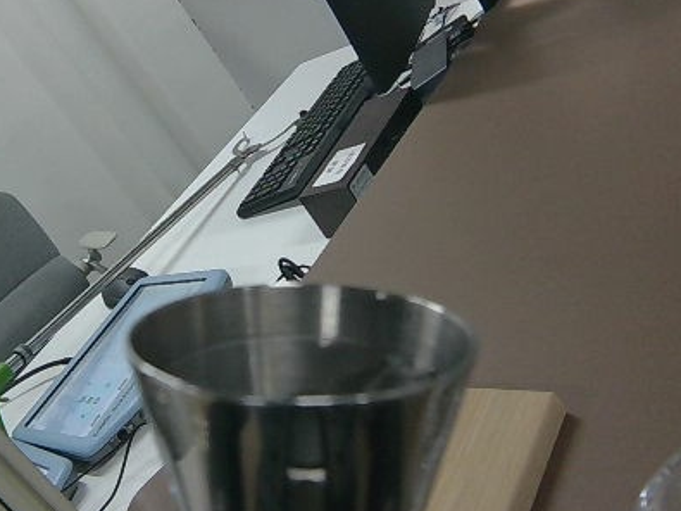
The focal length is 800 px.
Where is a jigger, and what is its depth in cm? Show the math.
Pixel: (323, 485)
Edge pixels: (157, 435), (447, 435)
Apparent size = 447 - 157 = 290 px
True size ~ 7.7 cm
Distance = focal length * true size / apparent size = 800 * 7.7 / 290 = 21.2 cm
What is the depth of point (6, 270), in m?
2.128
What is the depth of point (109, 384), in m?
1.005
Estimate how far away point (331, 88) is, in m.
1.433
